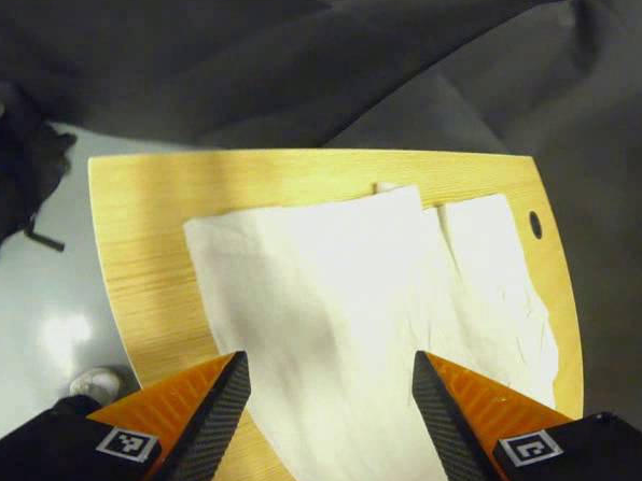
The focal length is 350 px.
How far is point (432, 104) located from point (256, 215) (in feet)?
1.903

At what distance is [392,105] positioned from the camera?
2.241 ft

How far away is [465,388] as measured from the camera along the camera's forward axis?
0.110 meters

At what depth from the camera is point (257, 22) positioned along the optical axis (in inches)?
18.44

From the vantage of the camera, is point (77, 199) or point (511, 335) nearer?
point (511, 335)

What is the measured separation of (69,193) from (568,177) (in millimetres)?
1202

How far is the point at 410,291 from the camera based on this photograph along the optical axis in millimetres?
298

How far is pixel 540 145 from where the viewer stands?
0.585 m

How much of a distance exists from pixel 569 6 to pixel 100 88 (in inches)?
38.99

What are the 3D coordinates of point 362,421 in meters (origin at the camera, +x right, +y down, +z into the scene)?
(0.030, 0.161, 0.234)

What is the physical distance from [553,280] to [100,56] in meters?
0.996

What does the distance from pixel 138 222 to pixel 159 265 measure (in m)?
0.033

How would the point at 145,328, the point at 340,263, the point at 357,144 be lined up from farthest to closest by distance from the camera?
1. the point at 357,144
2. the point at 340,263
3. the point at 145,328

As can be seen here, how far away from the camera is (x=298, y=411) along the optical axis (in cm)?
21.2

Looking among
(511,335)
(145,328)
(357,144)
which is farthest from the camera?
(357,144)

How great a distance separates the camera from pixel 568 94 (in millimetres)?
482

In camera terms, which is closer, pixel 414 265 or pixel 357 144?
pixel 414 265

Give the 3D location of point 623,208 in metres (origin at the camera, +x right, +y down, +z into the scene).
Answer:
(0.578, -0.056, 0.471)

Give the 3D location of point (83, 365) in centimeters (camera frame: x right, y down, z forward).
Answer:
(-60.8, 37.6, 67.7)

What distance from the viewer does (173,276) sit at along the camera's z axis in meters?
0.199

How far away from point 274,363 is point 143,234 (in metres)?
0.125

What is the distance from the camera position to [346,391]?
9.26 inches

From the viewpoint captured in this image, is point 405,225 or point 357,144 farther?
point 357,144
